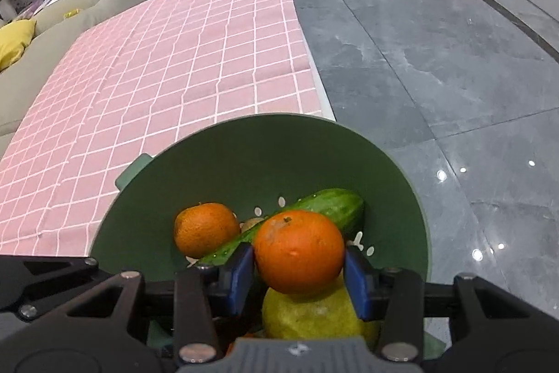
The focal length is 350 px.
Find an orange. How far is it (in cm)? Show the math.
Position in the image: (298, 247)
Edges: (298, 210), (298, 294)
Apparent size = 294 - 210 = 84 px
Physical size: about 3.3 cm
Depth = focal length * physical size / apparent size = 350 * 3.3 / 84 = 13.8 cm
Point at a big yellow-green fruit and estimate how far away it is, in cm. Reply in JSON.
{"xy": [326, 315], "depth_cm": 15.7}
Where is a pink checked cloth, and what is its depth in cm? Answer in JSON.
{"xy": [213, 49], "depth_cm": 48.0}
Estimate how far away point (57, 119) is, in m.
0.488
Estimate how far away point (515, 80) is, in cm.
89.2
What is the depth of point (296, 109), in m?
0.351
